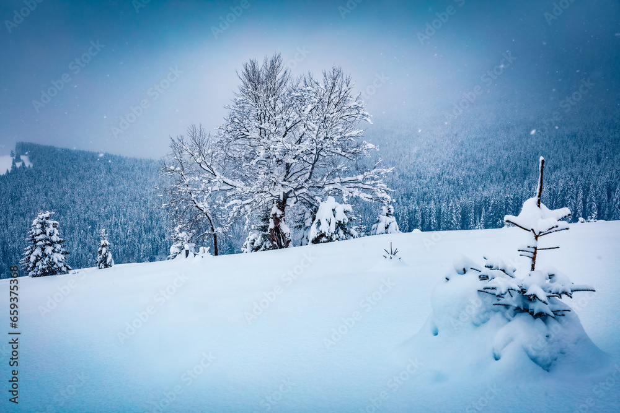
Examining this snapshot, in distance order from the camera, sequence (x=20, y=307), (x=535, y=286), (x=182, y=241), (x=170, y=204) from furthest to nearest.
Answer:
(x=182, y=241), (x=170, y=204), (x=20, y=307), (x=535, y=286)

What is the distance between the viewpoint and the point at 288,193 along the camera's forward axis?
12734 mm

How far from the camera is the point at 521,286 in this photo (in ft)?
8.57

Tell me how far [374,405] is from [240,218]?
1178 centimetres

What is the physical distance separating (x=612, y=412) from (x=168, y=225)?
2685 cm

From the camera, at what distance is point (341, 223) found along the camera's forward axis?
12.7 metres

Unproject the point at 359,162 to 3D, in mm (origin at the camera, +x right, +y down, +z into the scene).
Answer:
(2484, -2191, 13148)

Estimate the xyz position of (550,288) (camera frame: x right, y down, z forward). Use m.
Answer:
(2.34, 0.80, 2.58)

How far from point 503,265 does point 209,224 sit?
55.5 ft

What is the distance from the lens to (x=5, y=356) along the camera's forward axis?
362cm

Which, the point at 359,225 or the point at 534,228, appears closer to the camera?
the point at 534,228

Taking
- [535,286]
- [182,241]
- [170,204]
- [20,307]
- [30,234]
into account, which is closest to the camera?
[535,286]

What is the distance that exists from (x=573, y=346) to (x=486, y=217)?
261ft

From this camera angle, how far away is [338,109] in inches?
496

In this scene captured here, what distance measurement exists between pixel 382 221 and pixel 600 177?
90540 mm

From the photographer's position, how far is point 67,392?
278cm

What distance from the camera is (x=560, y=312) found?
2645 millimetres

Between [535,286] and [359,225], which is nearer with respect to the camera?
[535,286]

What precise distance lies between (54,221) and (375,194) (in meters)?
20.5

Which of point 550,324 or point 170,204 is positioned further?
point 170,204

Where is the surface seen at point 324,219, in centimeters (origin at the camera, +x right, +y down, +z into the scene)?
(66, 59, 1200)

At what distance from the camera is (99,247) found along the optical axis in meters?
19.4

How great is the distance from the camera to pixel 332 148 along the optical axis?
1161 centimetres
